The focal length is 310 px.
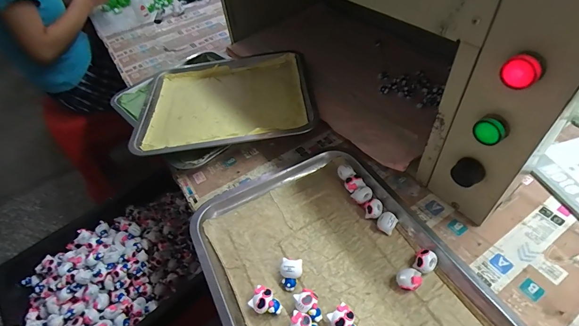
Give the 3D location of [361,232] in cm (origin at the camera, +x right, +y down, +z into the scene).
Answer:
(9.3, 8.9, 40.0)

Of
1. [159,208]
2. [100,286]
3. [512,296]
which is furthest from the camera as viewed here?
[159,208]

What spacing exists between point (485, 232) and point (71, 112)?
1231mm

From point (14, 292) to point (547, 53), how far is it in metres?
0.897

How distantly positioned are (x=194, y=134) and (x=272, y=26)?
432 mm

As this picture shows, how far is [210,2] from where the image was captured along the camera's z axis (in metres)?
1.009

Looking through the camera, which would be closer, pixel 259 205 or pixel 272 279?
pixel 272 279

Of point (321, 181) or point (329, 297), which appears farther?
point (321, 181)

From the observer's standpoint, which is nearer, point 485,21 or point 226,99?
point 485,21

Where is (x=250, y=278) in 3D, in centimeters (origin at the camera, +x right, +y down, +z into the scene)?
(-4.7, 13.8, 37.1)

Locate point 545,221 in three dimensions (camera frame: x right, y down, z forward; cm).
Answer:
(32.2, 7.3, 39.1)

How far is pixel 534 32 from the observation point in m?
0.244

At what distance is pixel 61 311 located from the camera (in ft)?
1.696

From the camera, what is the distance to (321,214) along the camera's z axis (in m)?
0.423

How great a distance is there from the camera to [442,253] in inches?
14.15

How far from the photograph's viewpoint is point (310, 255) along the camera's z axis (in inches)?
15.20

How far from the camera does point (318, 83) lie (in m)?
0.583

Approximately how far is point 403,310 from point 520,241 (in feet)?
0.573

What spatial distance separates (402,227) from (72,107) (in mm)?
1130

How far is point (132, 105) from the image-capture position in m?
0.680

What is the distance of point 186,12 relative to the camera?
0.991m

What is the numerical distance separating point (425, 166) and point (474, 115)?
0.110m

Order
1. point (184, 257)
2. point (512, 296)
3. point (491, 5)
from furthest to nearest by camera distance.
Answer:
point (184, 257), point (512, 296), point (491, 5)
